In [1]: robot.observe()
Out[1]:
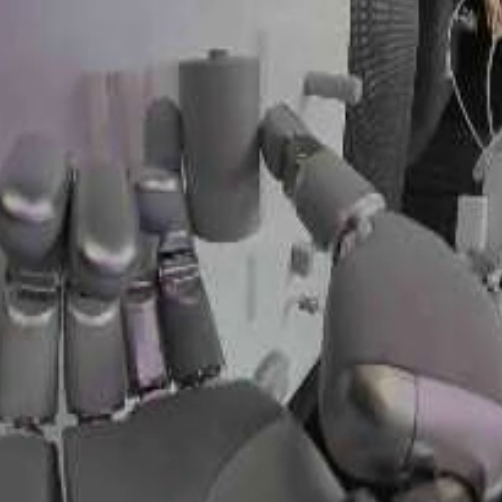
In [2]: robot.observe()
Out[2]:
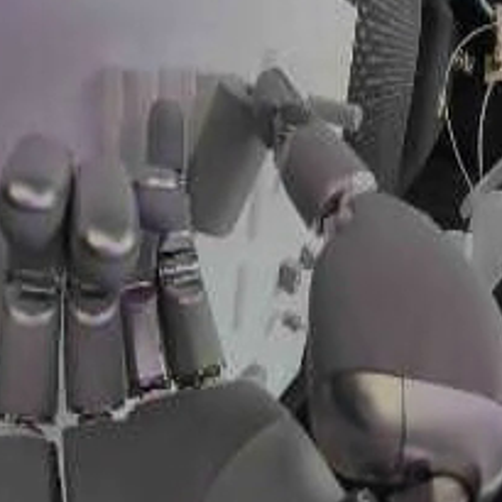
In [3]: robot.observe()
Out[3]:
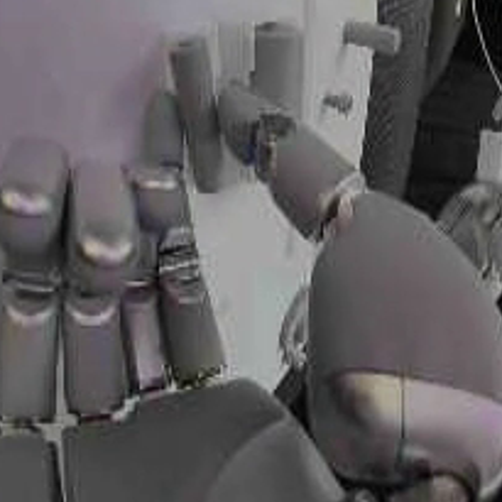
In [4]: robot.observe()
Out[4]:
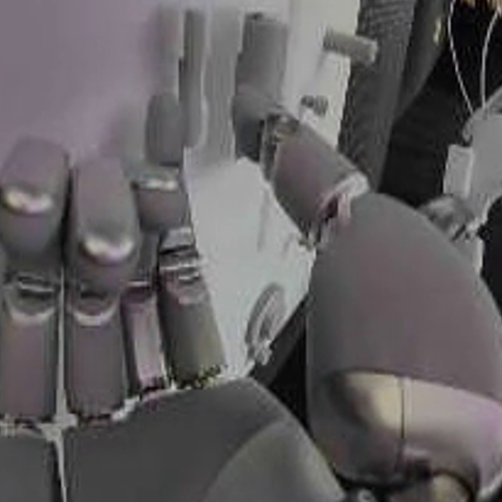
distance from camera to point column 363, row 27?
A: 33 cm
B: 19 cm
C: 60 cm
A
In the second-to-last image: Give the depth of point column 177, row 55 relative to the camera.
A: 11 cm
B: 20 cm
A
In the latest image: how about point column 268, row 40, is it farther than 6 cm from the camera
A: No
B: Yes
B
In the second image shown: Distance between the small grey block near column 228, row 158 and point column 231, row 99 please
2 cm
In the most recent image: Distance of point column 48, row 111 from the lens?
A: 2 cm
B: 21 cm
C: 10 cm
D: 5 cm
C
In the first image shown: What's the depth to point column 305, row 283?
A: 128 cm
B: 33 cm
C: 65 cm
B
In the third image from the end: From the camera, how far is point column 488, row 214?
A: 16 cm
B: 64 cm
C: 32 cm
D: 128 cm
C
